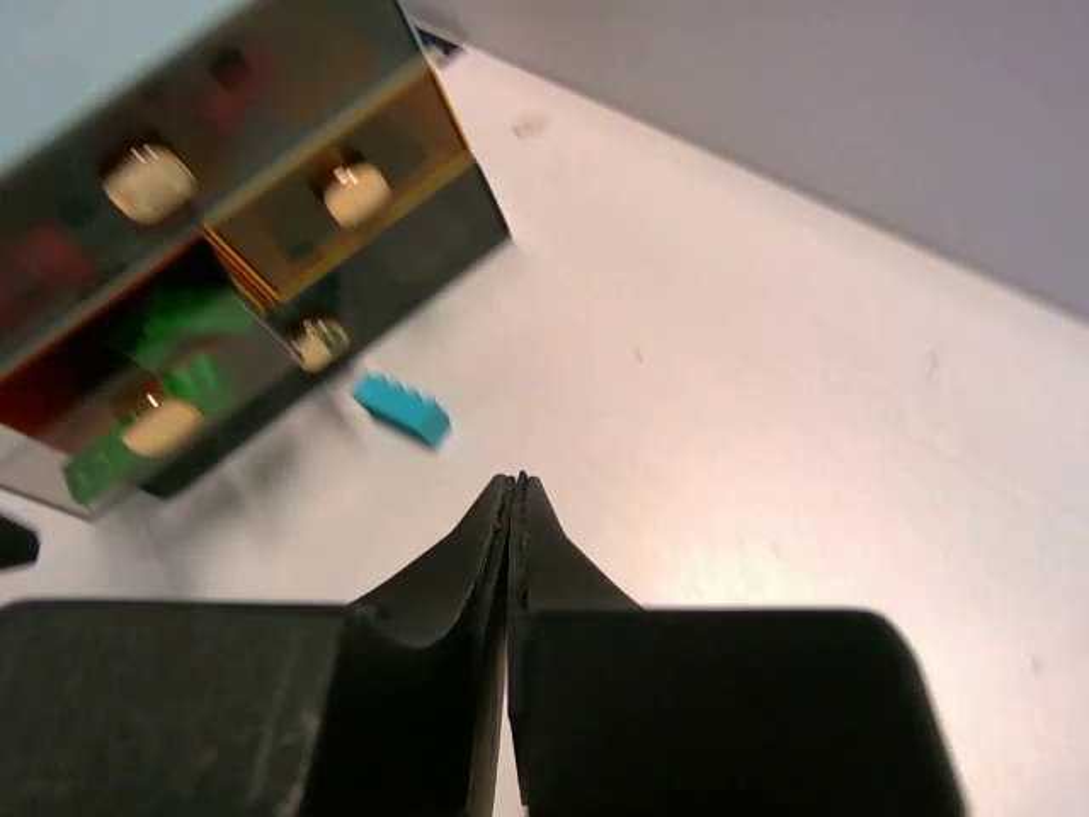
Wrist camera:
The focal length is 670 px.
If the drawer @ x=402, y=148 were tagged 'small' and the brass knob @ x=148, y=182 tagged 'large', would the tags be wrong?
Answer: yes
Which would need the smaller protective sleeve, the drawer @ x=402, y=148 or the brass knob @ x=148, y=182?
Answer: the brass knob
